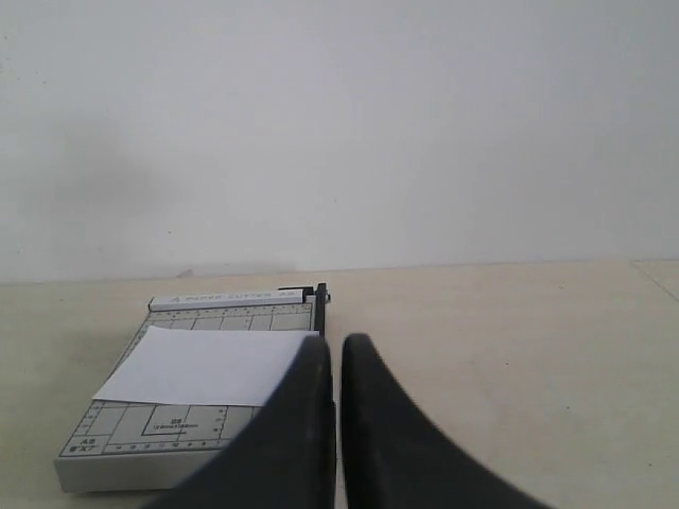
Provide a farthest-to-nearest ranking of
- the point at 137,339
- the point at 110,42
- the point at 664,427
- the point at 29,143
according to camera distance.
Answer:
the point at 29,143 → the point at 110,42 → the point at 137,339 → the point at 664,427

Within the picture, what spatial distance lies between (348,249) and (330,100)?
200 millimetres

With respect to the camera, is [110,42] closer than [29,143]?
Yes

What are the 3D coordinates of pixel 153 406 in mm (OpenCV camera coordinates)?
(-145, 138, 415)

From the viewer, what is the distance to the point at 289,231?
2.260 ft

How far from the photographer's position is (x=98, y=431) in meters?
0.392

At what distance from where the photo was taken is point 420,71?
60.0cm

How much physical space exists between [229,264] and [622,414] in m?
0.482

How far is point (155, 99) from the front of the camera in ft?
2.019

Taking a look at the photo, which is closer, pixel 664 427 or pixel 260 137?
pixel 664 427

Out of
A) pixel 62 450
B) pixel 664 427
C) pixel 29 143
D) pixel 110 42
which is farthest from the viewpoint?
pixel 29 143

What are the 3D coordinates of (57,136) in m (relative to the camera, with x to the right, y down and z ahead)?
(-0.337, -0.115, 0.636)

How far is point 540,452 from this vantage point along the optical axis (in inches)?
15.75

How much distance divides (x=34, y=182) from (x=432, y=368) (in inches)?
20.95

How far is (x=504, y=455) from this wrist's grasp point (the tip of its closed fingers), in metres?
0.335

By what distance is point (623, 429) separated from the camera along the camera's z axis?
0.417 m

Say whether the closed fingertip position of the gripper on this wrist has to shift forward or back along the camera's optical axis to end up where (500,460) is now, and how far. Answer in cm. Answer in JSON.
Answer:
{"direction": "forward", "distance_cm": 27.4}

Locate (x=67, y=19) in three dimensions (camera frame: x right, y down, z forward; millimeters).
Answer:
(-296, -233, 579)

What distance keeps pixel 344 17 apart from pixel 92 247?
1.436ft

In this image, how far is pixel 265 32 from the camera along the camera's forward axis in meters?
0.582

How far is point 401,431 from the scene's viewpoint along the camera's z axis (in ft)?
0.257

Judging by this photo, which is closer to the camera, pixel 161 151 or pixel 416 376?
pixel 416 376

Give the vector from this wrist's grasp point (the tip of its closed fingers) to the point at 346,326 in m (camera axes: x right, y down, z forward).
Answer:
(0.010, 0.073, 0.460)

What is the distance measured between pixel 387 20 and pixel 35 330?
530mm

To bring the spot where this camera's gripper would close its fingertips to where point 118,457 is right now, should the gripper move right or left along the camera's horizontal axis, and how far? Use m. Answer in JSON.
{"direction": "left", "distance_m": 0.152}

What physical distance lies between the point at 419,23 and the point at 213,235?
364 mm

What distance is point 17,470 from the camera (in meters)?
0.406
